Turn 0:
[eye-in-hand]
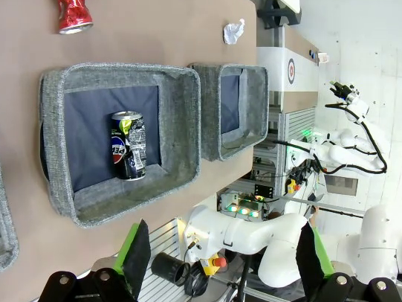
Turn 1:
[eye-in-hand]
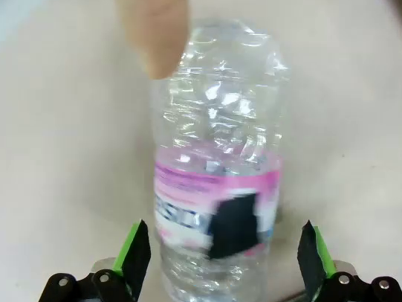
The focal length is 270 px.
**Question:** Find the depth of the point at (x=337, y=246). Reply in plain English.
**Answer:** It's roughly 15.6 centimeters from the lens.

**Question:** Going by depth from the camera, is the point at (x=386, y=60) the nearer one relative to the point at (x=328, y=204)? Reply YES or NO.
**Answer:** YES

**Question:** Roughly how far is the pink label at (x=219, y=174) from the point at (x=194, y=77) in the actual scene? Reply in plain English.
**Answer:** They're about 4.6 centimeters apart.

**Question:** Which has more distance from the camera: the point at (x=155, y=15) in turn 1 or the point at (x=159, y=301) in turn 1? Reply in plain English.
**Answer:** The point at (x=159, y=301) in turn 1, by depth.

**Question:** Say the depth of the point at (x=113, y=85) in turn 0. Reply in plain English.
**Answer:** Its depth is about 43.5 centimeters.

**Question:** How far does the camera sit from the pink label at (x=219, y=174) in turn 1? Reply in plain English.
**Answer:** 10.7 centimeters from the camera.

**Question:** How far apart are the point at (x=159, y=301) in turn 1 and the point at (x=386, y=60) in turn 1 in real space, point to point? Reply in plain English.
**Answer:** Around 21.5 centimeters, point to point.

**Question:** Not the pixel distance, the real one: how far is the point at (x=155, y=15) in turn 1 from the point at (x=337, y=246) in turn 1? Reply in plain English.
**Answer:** The distance is about 17.5 centimeters.

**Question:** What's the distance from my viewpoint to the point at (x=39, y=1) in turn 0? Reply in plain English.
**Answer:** Roughly 29.7 centimeters.

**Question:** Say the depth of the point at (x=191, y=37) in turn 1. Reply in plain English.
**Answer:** It's about 12.1 centimeters away.

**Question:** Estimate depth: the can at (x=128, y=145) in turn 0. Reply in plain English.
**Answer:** Roughly 43.8 centimeters from the viewpoint.

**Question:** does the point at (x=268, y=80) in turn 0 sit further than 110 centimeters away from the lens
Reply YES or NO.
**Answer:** NO

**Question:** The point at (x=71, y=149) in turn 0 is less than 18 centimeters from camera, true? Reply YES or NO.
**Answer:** NO

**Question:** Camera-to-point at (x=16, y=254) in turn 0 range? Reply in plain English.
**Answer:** Maybe 26.3 centimeters.

